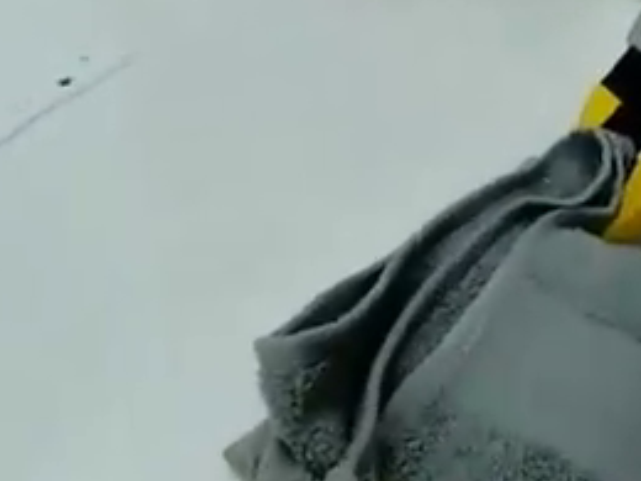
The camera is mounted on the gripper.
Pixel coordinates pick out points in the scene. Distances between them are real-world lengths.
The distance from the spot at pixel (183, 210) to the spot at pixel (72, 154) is 8.8 centimetres.
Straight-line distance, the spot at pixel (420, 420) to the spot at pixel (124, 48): 32.2 centimetres.
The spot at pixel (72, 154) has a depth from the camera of 25.1 centimetres.
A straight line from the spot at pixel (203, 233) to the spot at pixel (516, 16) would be 29.3 centimetres long.
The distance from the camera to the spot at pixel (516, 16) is 35.0 centimetres.
